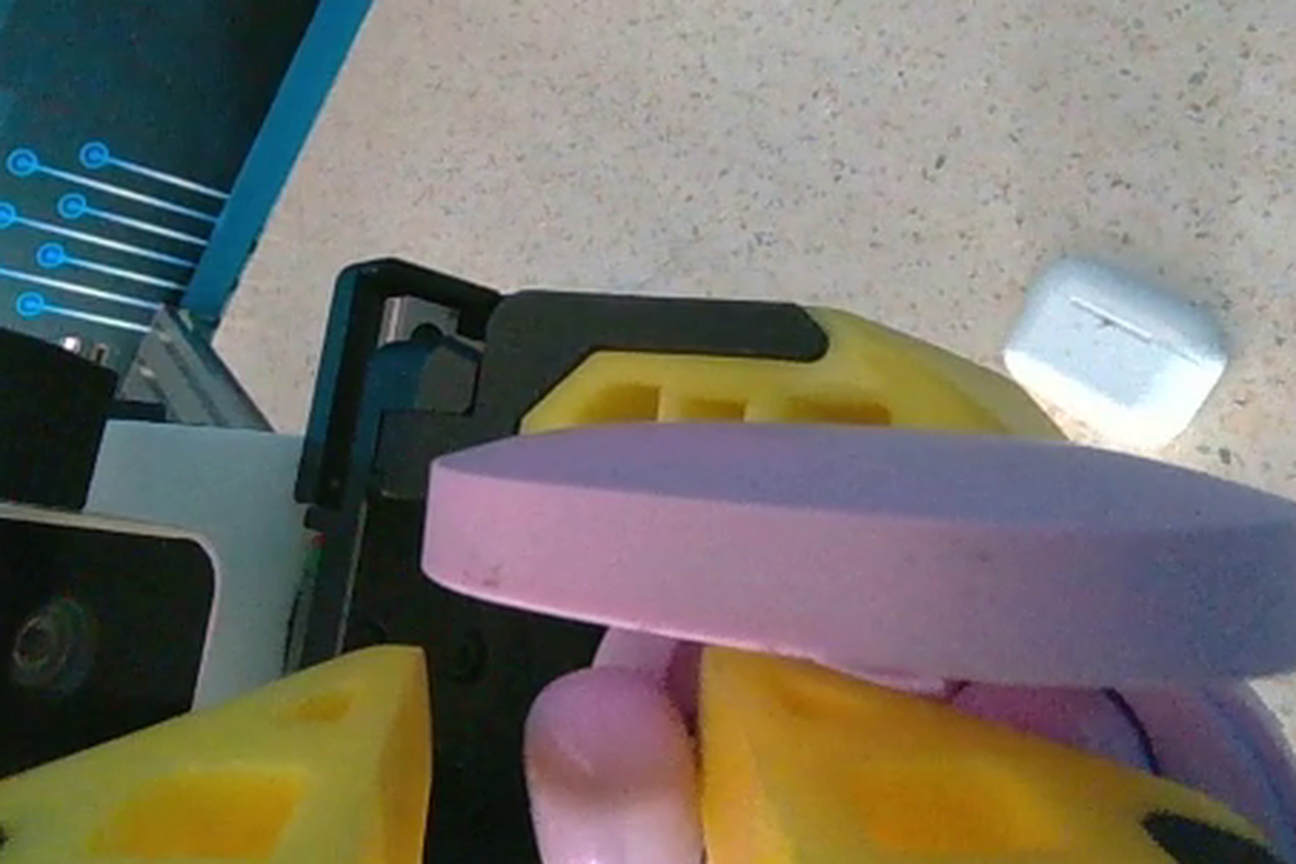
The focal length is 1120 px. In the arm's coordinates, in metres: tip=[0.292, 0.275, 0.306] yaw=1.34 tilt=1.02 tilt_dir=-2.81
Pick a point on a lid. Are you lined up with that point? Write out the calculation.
Lid: pixel (859, 547)
Spot straight below the gripper: (581, 701)
Error right in the image ≈ 0.038 m
Error up in the image ≈ 0.009 m
Image right, in the arm's axes = (cos(yaw), sin(yaw)) = (cos(1.34), sin(1.34)) = (0.229, 0.973)
Image up, in the arm's axes = (-sin(yaw), cos(yaw)) = (-0.973, 0.229)
Move = error right × image right + error up × image up = 0.038 × (0.229, 0.973) + 0.009 × (-0.973, 0.229) = (0.000, 0.039) m
Goal = tip + move = (0.292, 0.275) + (0.000, 0.039) = (0.292, 0.314) m
Distance to move = √(0.000² + 0.039²) = 0.039 m
Lined up (within 0.02 m)? 0.039 ≥ 0.02, so no
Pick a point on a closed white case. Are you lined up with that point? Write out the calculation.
Closed white case: pixel (1111, 347)
Spot straight below the gripper: (581, 701)
Error right in the image ≈ -0.022 m, ignoring height (the point only appears right of the landing spot because of the viewpoint)
Error up in the image ≈ 0.095 m
Image right, in the arm's axes = (cos(yaw), sin(yaw)) = (cos(1.34), sin(1.34)) = (0.229, 0.973)
Image up, in the arm's axes = (-sin(yaw), cos(yaw)) = (-0.973, 0.229)
Move = error right × image right + error up × image up = -0.022 × (0.229, 0.973) + 0.095 × (-0.973, 0.229) = (-0.097, 0.000) m
Goal = tip + move = (0.292, 0.275) + (-0.097, 0.000) = (0.195, 0.275) m
Distance to move = √((-0.097)² + 0.000²) = 0.097 m
Lined up (within 0.02 m)? 0.097 ≥ 0.02, so no
